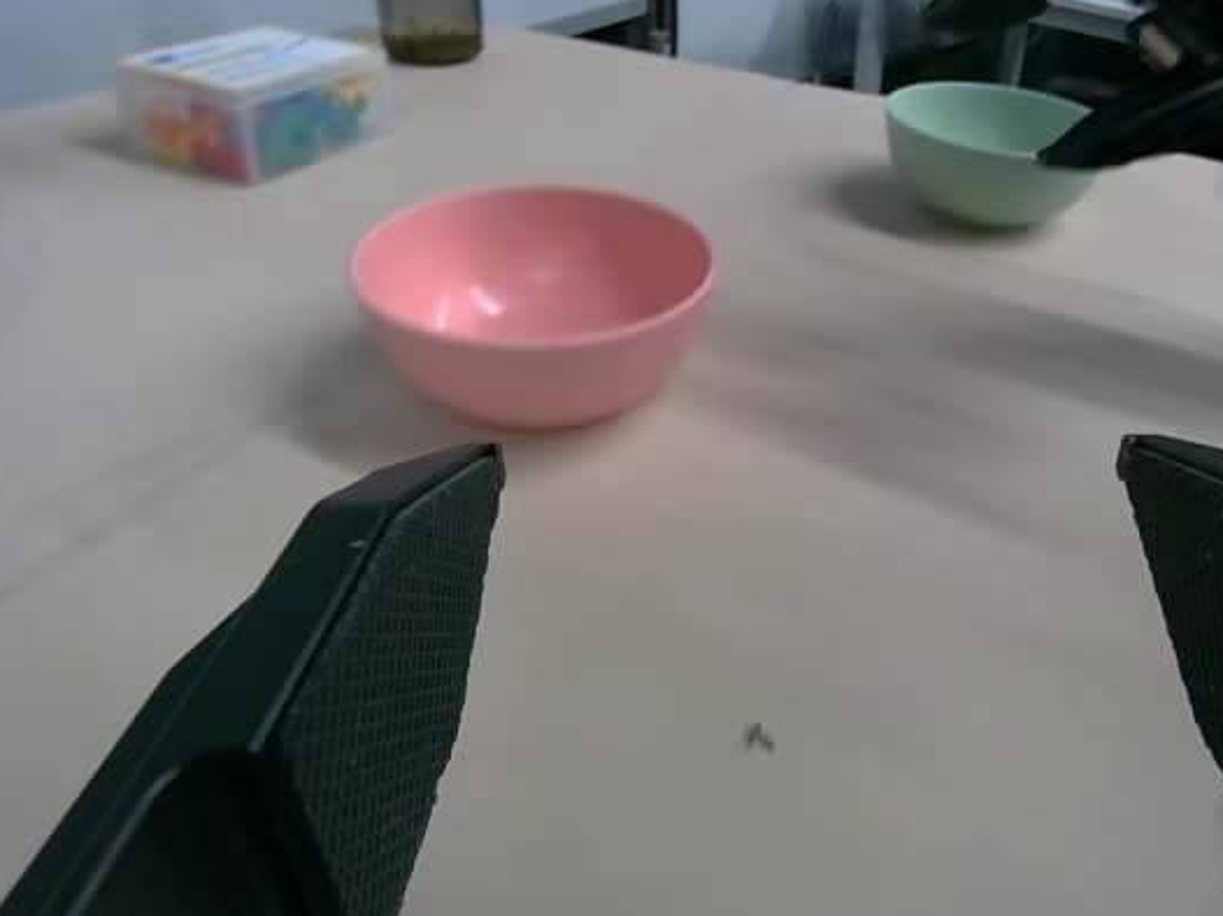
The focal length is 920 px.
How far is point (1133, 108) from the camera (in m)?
0.31
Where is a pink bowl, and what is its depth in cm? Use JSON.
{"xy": [526, 305], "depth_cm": 39.4}
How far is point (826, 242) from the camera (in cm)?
49.2
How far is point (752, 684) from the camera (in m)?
0.25
